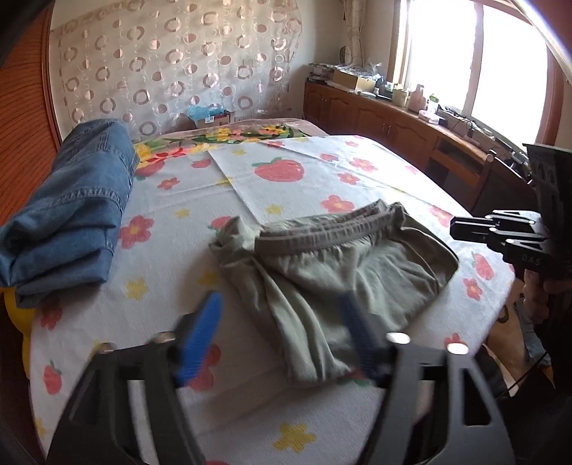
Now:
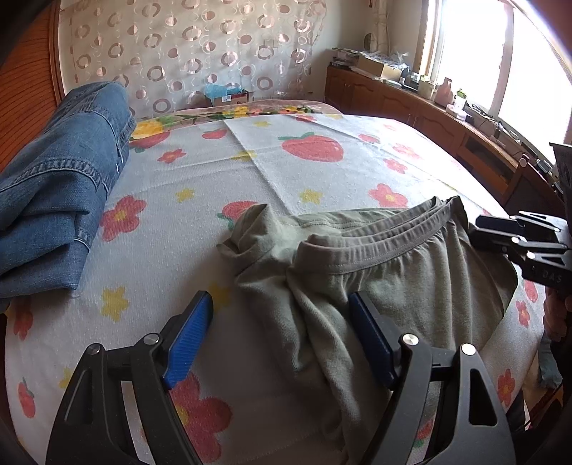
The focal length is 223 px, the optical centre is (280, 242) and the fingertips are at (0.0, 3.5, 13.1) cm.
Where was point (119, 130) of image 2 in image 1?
[129, 164]
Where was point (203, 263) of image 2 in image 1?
[199, 257]
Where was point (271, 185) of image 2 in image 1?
[245, 203]
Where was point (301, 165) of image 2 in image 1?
[268, 186]
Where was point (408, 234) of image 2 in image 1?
[347, 229]
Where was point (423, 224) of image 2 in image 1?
[361, 224]
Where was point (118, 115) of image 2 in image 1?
[127, 152]
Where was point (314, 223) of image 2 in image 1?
[274, 227]
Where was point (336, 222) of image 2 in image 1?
[291, 226]
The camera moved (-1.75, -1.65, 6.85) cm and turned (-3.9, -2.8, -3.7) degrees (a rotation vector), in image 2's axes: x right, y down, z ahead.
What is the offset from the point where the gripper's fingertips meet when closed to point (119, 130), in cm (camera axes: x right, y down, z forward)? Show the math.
In image 1: (129, 164)
Lens distortion: too large to triangulate
Estimated depth ≈ 15.1 cm
Right of the camera ≈ -15.4 cm
Down from the camera ≈ -10.7 cm
From the fingertips = (right, down, depth) - fingertips = (-15.4, -10.7, 15.1) - (0.0, 3.5, 13.1) = (-15.4, -14.2, 2.0) cm
Between the fingers? no
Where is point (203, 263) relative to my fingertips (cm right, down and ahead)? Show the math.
In image 1: (199, 257)
Lens distortion: small
Without the rotation = (199, 257) rotated by (3.9, 2.8, 3.7) degrees = (211, 237)
Parallax in y = 237 - 263 = -26 px
Pixels from centre = 237 - 242 = -5 px
Depth = (focal length · move down - pixels from centre · move ahead) / parallax = (223 · (-1.65) - (-5) · 6.85) / (-26) = (-367.95 - (-34.25)) / (-26) = -333.7 / (-26) = 12.8 cm
Right of the camera ≈ -4.7 cm
Down from the camera ≈ 1.3 cm
From the fingertips = (right, down, depth) - fingertips = (-4.7, 1.3, 12.8) - (0.0, 3.5, 13.1) = (-4.7, -2.2, -0.3) cm
Between the fingers? no
